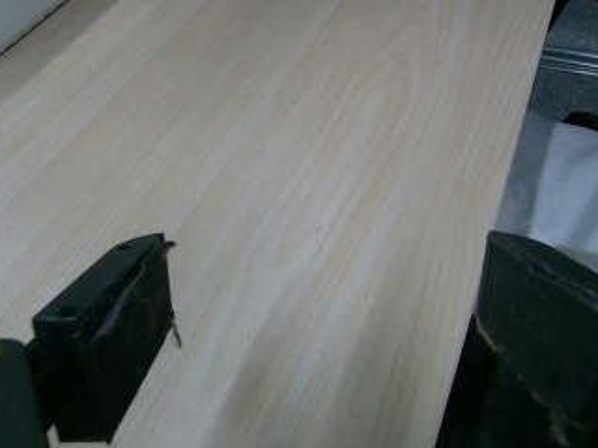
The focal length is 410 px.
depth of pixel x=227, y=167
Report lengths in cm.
roughly 17.4 centimetres
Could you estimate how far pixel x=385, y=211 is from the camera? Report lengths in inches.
roughly 6.1 inches
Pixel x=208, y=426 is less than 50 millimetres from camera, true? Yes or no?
no
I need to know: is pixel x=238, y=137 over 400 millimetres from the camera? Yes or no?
no
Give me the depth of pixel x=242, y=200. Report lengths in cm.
roughly 16.3 centimetres
